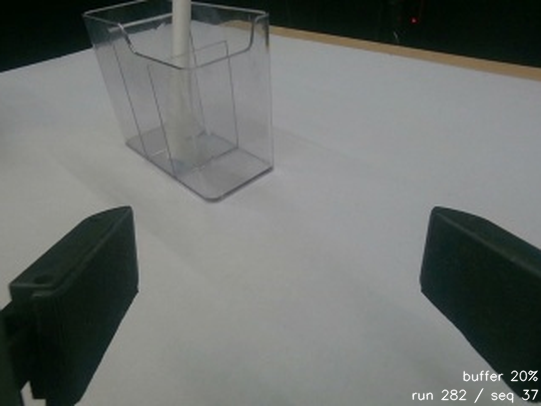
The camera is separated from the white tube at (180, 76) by 186 millimetres.
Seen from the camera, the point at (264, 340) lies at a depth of 158 millimetres.
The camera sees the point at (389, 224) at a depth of 216 millimetres.
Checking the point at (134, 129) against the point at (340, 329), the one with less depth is the point at (340, 329).
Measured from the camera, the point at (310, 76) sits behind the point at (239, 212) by 182 millimetres.
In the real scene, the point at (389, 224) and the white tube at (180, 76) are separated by 141 millimetres, point to point.
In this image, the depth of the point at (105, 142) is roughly 308 millimetres.
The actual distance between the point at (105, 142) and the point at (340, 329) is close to 250 millimetres.
